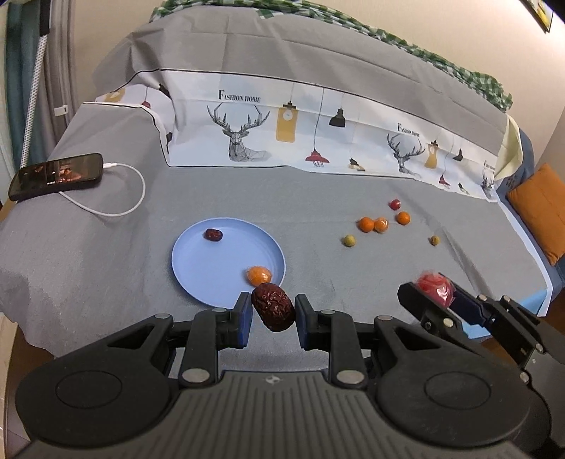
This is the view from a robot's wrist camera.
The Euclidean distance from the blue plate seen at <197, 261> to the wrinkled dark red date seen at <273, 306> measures 337 millimeters.
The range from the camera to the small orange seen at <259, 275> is 424 millimeters.
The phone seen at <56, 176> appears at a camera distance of 272 millimeters.
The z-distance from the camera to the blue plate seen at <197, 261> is 439 millimeters.
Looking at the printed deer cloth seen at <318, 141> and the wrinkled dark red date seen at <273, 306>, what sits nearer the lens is the wrinkled dark red date.
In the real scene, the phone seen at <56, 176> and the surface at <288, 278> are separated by 423 millimeters, point to point.
